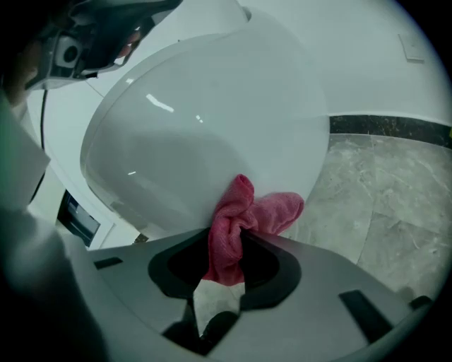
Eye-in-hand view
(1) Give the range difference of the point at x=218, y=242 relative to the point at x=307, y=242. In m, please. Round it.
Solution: Just about -0.14 meters.
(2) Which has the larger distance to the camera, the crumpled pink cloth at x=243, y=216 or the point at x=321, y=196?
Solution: It would be the point at x=321, y=196.
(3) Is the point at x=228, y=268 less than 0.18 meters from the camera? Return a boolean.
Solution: True
